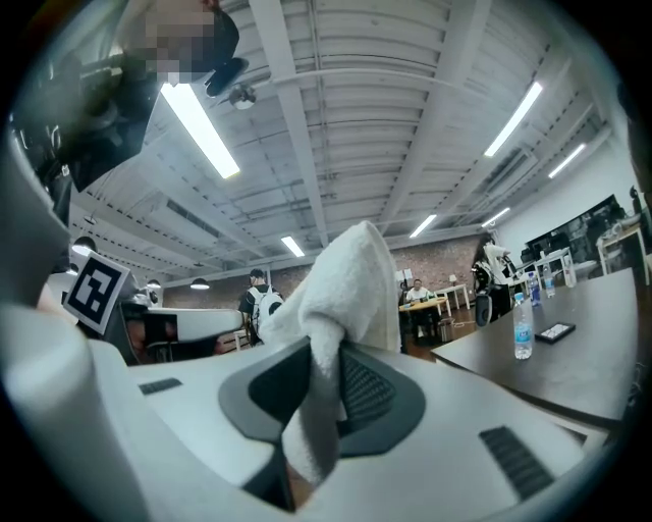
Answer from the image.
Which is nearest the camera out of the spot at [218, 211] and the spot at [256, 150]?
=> spot at [256, 150]
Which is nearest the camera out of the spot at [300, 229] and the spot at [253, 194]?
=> spot at [253, 194]
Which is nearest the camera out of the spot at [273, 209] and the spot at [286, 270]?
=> spot at [273, 209]
